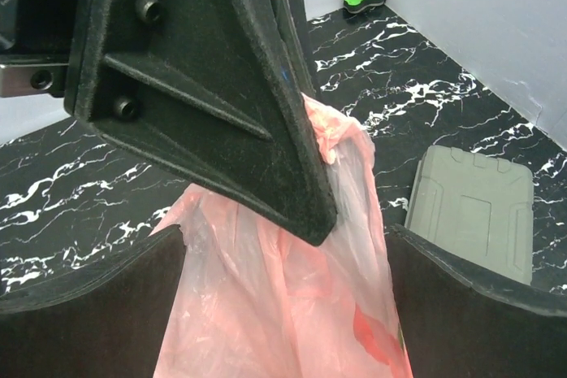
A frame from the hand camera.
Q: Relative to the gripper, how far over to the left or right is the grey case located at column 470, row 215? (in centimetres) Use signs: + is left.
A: -20.1
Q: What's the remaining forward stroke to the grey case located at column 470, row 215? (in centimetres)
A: 12.9
